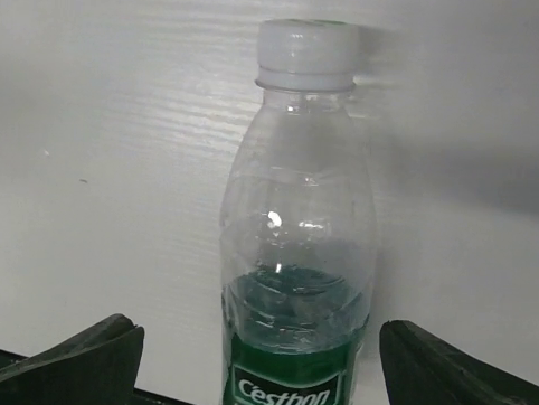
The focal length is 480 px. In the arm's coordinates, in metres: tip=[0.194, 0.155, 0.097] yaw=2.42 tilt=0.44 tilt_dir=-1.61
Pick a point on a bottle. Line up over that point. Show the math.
Bottle: at (301, 389)
Where the gripper would land: (291, 260)
Error right in the image ≈ 0.010 m
Error up in the image ≈ -0.047 m
Image right, in the arm's axes = (cos(yaw), sin(yaw)) = (cos(2.42), sin(2.42)) = (-0.751, 0.661)
Image up, in the arm's axes = (-sin(yaw), cos(yaw)) = (-0.661, -0.751)
Move = error right · image right + error up · image up = 0.010 · (-0.751, 0.661) + (-0.047) · (-0.661, -0.751) = (0.024, 0.042) m
Goal = tip + move = (0.194, 0.155) + (0.024, 0.042) = (0.218, 0.197) m
Distance to move = √(0.024² + 0.042²) = 0.048 m
Lined up before moving (within 0.02 m)? 0.048 ≥ 0.02, so no
